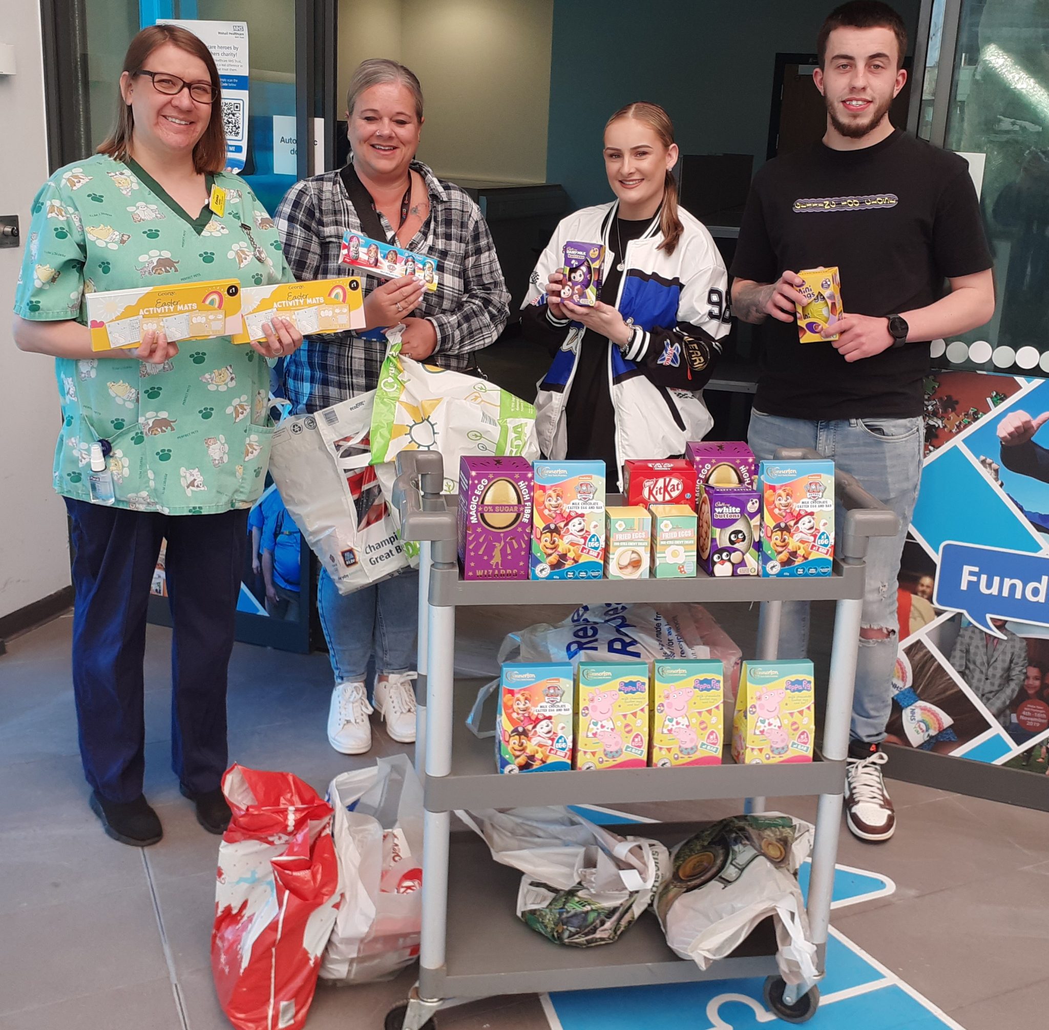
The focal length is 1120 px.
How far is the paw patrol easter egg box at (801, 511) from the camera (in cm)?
191.8
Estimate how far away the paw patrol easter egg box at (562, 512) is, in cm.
186.2
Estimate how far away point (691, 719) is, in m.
2.004
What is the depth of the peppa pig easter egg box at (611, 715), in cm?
197.5
